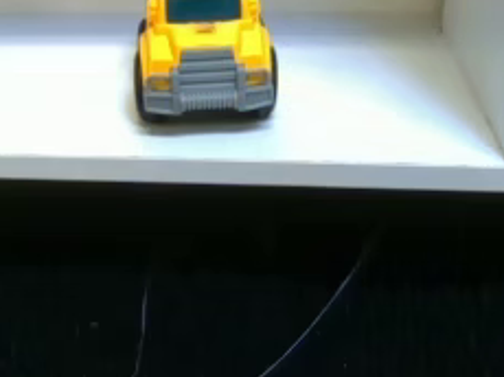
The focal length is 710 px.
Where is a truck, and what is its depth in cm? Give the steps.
Pixel: (207, 29)
Endpoints: (141, 25), (266, 25)
Span in the image = 266 − 141 = 125 px
Physical span ≈ 5.4 cm
Depth = focal length × physical span / span in the image = 710 × 5.4 / 125 = 30.7 cm
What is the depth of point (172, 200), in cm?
44.7
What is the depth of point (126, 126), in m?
0.327
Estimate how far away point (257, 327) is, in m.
0.345
